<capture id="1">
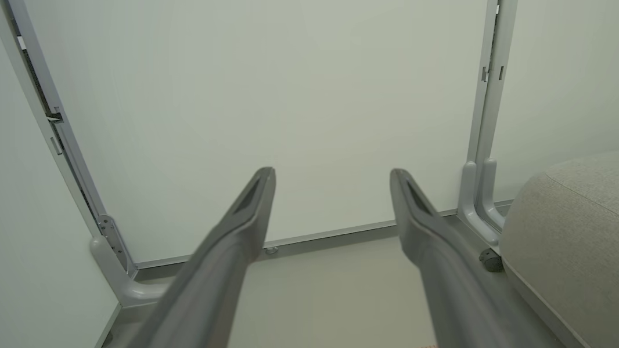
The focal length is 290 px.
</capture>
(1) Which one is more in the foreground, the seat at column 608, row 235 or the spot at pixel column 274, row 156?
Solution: seat at column 608, row 235
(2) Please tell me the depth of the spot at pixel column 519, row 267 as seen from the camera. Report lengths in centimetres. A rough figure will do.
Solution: 56
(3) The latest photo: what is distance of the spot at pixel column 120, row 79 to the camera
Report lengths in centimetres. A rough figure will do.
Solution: 58
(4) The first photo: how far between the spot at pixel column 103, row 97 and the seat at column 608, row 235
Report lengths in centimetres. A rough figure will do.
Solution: 93
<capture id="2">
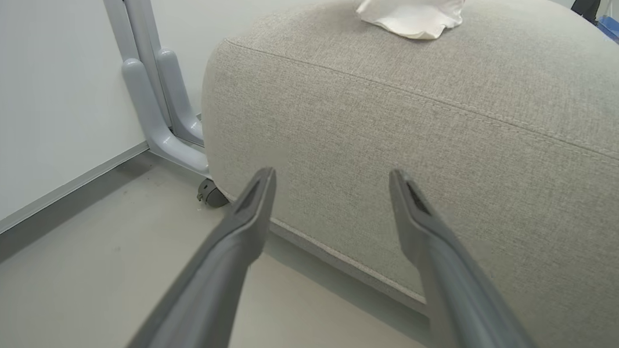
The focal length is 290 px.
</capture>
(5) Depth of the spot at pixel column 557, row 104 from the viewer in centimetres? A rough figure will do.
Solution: 21
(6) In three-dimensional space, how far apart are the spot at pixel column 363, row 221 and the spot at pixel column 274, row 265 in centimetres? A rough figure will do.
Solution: 23
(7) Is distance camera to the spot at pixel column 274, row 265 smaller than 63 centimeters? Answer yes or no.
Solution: Yes
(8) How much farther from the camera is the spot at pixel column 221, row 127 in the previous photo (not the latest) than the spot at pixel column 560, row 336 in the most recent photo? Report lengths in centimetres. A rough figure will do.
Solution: 41
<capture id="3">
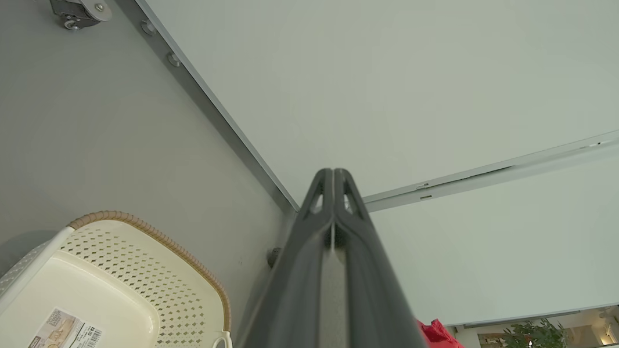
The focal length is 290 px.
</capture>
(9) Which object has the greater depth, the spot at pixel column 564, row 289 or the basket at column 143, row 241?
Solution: spot at pixel column 564, row 289
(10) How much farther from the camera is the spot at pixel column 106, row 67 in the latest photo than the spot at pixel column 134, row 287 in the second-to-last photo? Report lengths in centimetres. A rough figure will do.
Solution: 14
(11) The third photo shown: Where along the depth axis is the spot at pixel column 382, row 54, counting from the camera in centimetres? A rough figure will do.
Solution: 60
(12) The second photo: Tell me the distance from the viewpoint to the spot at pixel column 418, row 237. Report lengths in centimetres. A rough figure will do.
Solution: 8
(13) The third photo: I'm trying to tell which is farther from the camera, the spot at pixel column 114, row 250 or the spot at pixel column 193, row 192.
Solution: spot at pixel column 193, row 192
